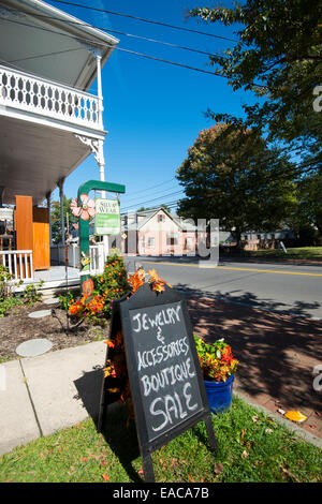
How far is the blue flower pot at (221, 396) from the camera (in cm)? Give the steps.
Edge pixels: (233, 374), (212, 413)
Physical size ≈ 41.7 cm
Size in pixels = √((233 − 212)² + (413 − 374)²) = 44 px
Focal length ≈ 240 px
Depth = focal length × physical size / size in pixels = 240 × 41.7 / 44 = 227.5 cm
